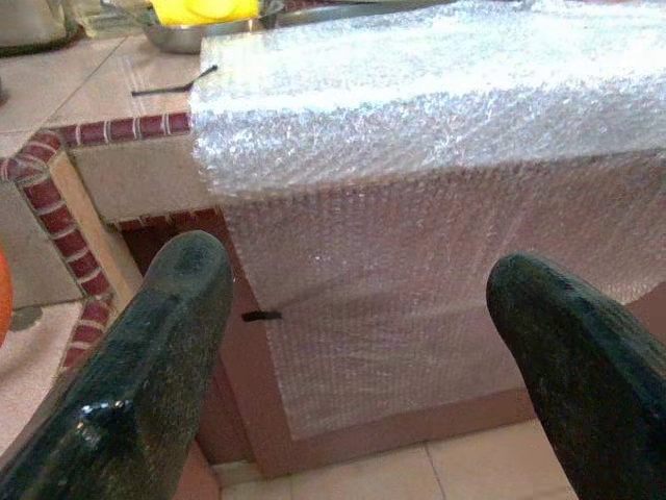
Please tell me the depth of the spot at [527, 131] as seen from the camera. The depth is 32.0 centimeters.
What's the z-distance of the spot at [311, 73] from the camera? Looks like 32.1 centimeters.
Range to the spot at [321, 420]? Close to 67.2 centimeters.
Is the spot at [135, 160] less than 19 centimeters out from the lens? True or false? False
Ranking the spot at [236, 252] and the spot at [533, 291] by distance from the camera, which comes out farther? Looks like the spot at [236, 252].
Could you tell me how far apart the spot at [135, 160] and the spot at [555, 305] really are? Roughly 29.9 centimeters in a straight line.
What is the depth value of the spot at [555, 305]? It's about 7.8 centimeters away.
